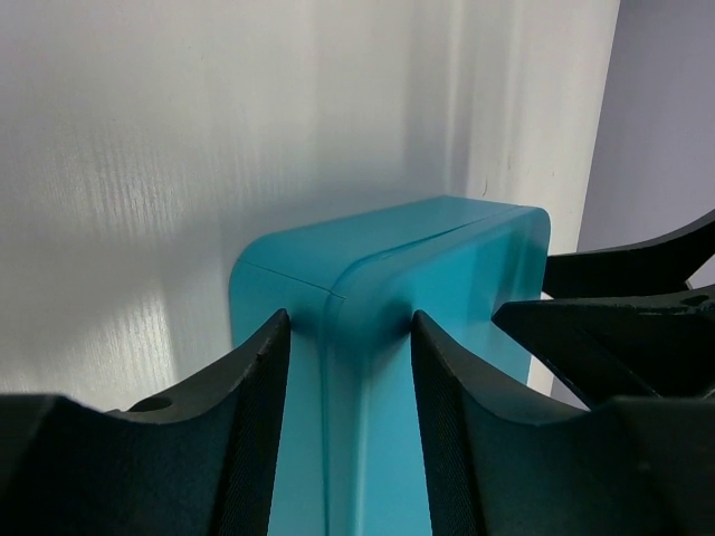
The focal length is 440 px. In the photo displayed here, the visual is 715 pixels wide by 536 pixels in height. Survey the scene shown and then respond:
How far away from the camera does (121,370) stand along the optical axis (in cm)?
14.6

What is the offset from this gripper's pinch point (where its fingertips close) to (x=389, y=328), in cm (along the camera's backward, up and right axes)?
(0.9, 0.0, 1.3)

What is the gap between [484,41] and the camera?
274 millimetres

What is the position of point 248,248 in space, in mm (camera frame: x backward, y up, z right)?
(-172, 9, -43)

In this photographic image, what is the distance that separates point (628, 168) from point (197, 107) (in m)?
0.630

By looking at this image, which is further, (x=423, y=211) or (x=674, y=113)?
(x=674, y=113)

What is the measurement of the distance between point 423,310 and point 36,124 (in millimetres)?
127

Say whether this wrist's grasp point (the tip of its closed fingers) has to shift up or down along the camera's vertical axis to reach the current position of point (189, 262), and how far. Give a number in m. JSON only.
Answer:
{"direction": "up", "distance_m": 0.021}

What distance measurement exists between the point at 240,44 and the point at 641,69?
0.609 metres

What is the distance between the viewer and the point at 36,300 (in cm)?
12.3

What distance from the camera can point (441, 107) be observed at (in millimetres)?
255

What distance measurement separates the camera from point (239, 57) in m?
0.153

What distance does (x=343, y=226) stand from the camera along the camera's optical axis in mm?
196

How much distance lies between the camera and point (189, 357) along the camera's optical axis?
0.164 m

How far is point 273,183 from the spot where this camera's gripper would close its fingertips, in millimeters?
67

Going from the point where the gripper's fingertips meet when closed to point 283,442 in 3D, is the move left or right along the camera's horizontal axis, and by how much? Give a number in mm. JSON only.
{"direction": "left", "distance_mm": 25}

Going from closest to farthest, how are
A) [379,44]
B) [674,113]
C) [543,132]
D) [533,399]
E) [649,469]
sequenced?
[649,469], [533,399], [379,44], [543,132], [674,113]

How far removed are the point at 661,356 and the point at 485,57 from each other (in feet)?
0.670

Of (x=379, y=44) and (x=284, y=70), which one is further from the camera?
(x=379, y=44)

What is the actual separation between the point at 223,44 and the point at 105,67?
1.61 inches

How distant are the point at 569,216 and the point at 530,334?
1.120ft

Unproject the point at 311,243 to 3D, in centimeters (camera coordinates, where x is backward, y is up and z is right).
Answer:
(-16.7, 1.0, -1.8)

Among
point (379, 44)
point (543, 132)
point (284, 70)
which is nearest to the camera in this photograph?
point (284, 70)

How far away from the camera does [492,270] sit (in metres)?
0.200

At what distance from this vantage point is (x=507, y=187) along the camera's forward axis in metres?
0.350

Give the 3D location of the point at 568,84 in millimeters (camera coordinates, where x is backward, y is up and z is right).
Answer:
(-404, 173, 195)

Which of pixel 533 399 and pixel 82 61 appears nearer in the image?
pixel 533 399
